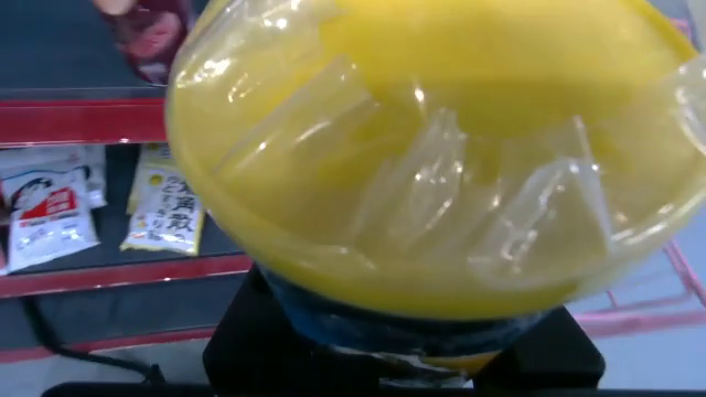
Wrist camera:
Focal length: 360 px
Prompt: Compute the depth of pixel (76, 238) in camera coordinates. Round it.
Response: Looks like 65 cm.

Prompt: How far does the camera sit from pixel (160, 97)? Round it.
Response: The depth is 32 cm.

Prompt: Is it pixel (73, 67) or pixel (30, 211) that's closer to the camera?
Response: Pixel (73, 67) is closer to the camera.

Prompt: Could you estimate how far pixel (111, 170) is from the camera? Round it.
Response: About 73 cm.

Prompt: distance from camera to pixel (81, 174)? Round it.
Response: Depth: 67 cm.

Prompt: Tell me the distance from the camera to pixel (138, 268). Round it.
Response: 67 cm or so.

